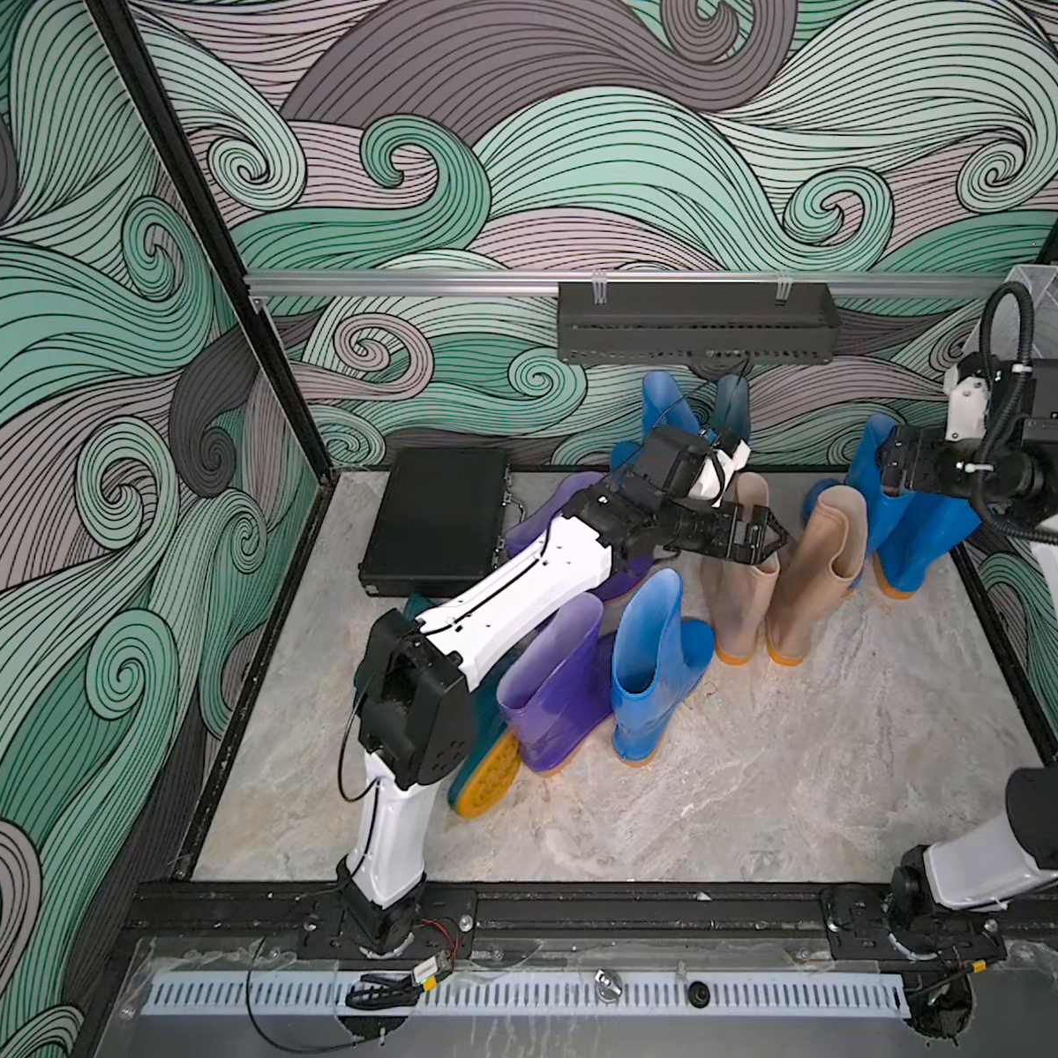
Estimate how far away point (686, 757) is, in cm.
88.4
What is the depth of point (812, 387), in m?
1.150
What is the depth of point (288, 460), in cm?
115.4
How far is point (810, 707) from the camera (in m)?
0.928
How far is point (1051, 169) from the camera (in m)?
0.861
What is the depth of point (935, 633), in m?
1.006
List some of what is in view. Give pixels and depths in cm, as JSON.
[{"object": "black hard case", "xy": [443, 513], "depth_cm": 109.8}, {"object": "white perforated front strip", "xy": [722, 994], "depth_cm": 71.0}, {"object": "dark teal boot back", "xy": [731, 416], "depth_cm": 103.6}, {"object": "black base rail", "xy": [167, 921], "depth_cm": 75.9}]
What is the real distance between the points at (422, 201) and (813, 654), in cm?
87.3
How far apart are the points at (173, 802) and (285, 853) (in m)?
0.180
